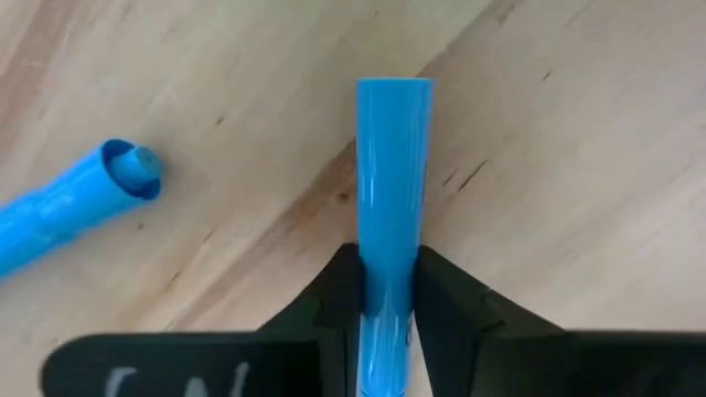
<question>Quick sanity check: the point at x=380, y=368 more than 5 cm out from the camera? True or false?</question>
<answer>True.</answer>
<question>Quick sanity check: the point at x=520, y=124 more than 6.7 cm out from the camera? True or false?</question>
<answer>True.</answer>
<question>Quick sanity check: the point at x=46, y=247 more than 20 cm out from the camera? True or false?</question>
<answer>False.</answer>
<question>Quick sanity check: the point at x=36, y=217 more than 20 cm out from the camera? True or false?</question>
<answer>False.</answer>
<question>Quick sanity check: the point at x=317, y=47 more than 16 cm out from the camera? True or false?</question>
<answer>False.</answer>
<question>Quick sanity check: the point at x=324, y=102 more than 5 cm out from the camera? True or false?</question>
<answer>True.</answer>
